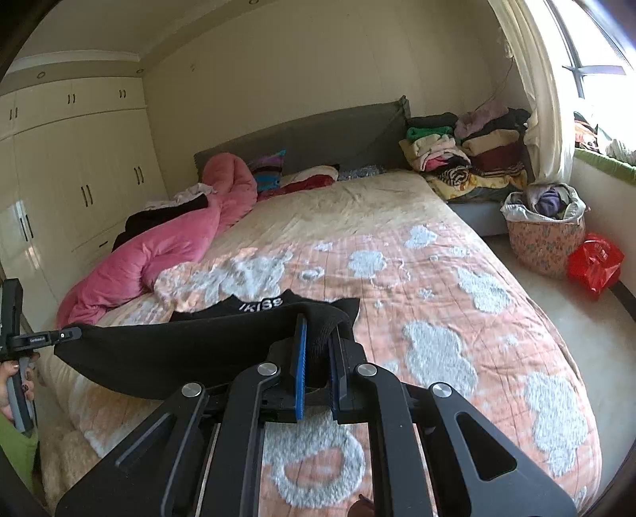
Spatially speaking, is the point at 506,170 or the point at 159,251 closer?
the point at 159,251

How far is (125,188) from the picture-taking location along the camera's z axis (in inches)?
79.67

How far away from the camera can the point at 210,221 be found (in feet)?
3.25

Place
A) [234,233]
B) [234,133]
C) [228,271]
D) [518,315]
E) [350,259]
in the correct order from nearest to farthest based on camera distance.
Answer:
[518,315]
[350,259]
[228,271]
[234,233]
[234,133]

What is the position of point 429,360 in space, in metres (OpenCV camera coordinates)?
(0.150, 0.131, 0.279)

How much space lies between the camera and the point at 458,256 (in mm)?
482

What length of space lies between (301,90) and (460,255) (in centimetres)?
220.2

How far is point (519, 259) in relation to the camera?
1.06 metres

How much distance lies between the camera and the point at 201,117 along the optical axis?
2.16 metres

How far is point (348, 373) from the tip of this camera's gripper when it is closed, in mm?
52

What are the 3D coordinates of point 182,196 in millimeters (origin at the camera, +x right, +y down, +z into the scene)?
(-835, -404, 1328)

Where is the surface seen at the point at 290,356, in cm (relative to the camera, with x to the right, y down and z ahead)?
(-1.0, 3.6, 8.8)

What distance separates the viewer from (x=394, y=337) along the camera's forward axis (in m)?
0.34

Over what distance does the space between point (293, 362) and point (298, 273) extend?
0.52 m

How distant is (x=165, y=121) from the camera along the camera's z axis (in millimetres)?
2216

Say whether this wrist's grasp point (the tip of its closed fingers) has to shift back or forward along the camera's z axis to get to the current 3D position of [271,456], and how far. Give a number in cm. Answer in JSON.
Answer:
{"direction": "forward", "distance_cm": 7.9}

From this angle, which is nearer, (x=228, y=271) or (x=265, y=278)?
(x=265, y=278)

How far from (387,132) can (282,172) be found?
948mm

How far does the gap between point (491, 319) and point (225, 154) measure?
214.2 centimetres

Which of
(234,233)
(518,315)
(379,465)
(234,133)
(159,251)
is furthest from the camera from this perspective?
(234,133)

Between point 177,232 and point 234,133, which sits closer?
point 177,232

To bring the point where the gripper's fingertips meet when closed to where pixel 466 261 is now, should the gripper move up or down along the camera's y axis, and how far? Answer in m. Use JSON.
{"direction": "up", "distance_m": 0.035}

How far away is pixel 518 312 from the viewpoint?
0.29m

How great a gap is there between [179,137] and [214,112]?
56.7 cm

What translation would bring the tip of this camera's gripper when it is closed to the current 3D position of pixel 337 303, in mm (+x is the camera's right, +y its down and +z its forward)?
(36, 37, 292)

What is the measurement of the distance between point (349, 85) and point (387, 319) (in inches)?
87.92

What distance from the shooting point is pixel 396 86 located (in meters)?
1.72
